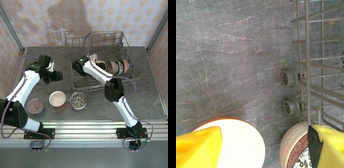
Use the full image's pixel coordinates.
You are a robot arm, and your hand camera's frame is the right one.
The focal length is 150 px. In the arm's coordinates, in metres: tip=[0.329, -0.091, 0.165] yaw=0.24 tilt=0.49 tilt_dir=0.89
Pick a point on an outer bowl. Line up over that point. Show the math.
Outer bowl: at (239, 145)
Going straight down, the gripper lands at: (226, 86)
Offset right in the picture ≈ 0.005 m
Offset up in the picture ≈ -0.073 m
Picture right, in the arm's axes = (cos(yaw), sin(yaw)) = (cos(0.24), sin(0.24)) = (0.971, 0.238)
Picture up, in the arm's axes = (-sin(yaw), cos(yaw)) = (-0.238, 0.971)
Move = offset right × picture right + offset up × picture up = 0.005 × (0.971, 0.238) + (-0.073) × (-0.238, 0.971) = (0.022, -0.070) m
New position = tip + move = (0.329, -0.091) + (0.022, -0.070) = (0.351, -0.161) m
Length of the move = √(0.022² + (-0.070)²) = 0.073 m
Lined up to begin with (within 0.02 m)? 0.073 ≥ 0.02, so no
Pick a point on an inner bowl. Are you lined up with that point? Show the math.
Inner bowl: at (292, 153)
Going straight down, the gripper lands at: (226, 86)
Offset right in the picture ≈ 0.080 m
Offset up in the picture ≈ -0.096 m
Picture right, in the arm's axes = (cos(yaw), sin(yaw)) = (cos(0.24), sin(0.24)) = (0.971, 0.238)
Picture up, in the arm's axes = (-sin(yaw), cos(yaw)) = (-0.238, 0.971)
Move = offset right × picture right + offset up × picture up = 0.080 × (0.971, 0.238) + (-0.096) × (-0.238, 0.971) = (0.101, -0.074) m
New position = tip + move = (0.329, -0.091) + (0.101, -0.074) = (0.430, -0.165) m
Length of the move = √(0.101² + (-0.074)²) = 0.125 m
Lined up (within 0.02 m)? 0.125 ≥ 0.02, so no
